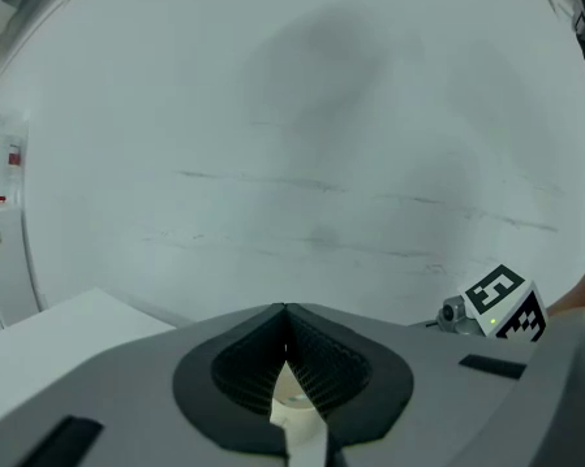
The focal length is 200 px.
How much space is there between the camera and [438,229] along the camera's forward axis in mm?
351

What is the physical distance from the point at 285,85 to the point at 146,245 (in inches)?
19.43

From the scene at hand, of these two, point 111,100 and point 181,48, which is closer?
point 181,48

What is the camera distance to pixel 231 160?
360mm

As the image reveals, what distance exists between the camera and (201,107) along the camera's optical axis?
0.339 meters

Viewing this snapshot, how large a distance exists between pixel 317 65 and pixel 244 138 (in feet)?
0.682

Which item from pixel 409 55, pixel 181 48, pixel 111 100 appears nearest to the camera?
pixel 409 55

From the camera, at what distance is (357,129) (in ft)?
1.067

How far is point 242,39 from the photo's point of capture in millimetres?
295

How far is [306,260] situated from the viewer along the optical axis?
390mm

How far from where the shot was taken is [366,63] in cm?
29.1

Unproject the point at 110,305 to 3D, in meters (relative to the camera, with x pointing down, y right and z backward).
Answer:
(0.181, -0.418, -0.346)

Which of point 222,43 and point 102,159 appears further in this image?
point 102,159

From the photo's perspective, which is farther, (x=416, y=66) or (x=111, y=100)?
(x=111, y=100)

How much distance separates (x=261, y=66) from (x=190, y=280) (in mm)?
499

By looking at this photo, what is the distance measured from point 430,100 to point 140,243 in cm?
74.3

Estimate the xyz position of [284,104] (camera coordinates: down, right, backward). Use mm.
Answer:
(-245, -13, -326)

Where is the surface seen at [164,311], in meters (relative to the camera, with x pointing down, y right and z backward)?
(0.222, -0.343, -0.466)

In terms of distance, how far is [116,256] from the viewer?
0.448 meters

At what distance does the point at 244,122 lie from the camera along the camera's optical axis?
341 millimetres

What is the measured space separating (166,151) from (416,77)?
0.560m

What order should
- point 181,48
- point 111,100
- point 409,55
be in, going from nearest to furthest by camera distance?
point 409,55, point 181,48, point 111,100

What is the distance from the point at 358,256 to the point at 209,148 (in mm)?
373
